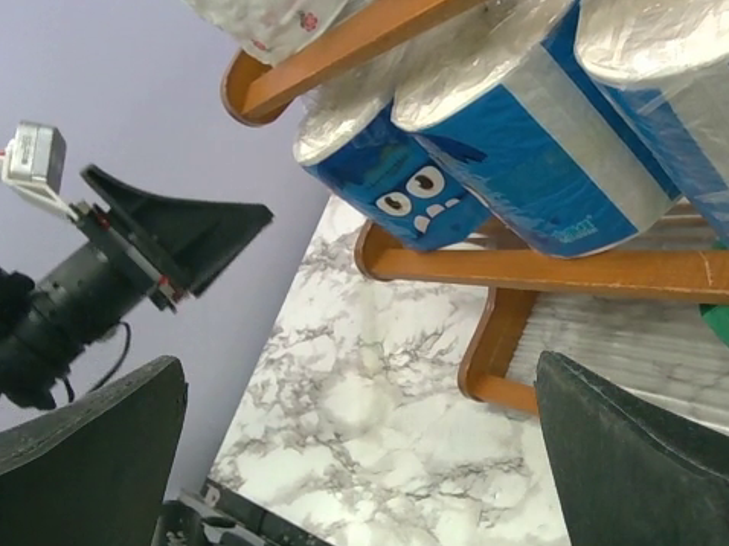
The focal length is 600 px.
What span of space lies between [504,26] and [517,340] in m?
0.32

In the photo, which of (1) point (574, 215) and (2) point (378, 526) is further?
(2) point (378, 526)

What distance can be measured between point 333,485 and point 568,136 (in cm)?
47.8

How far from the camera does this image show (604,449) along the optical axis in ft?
0.33

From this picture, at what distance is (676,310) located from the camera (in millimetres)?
403

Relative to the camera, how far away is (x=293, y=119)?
3.424 feet

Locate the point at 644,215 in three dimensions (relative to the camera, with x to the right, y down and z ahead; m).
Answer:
(0.120, -0.024, 0.252)

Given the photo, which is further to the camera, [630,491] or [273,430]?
[273,430]

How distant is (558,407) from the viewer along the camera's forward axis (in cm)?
12.6

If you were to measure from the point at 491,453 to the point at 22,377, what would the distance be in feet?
1.12

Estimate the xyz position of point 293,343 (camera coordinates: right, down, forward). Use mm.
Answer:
(-98, 99, 837)

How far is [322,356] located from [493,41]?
572 millimetres

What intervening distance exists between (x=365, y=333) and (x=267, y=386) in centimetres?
20.9

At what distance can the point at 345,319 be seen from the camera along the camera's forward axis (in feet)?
2.48

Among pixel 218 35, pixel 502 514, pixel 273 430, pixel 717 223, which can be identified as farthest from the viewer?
pixel 218 35

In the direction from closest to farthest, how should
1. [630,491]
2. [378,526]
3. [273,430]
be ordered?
[630,491] → [378,526] → [273,430]

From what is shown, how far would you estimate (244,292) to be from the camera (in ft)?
3.16

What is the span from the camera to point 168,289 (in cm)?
40.3

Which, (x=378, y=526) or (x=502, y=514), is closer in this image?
(x=502, y=514)

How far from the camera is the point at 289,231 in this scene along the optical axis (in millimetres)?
1018

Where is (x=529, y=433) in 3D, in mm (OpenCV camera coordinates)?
(126, 122, 448)

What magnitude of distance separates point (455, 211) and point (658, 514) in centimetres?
27.5

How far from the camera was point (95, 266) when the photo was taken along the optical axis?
39.8cm
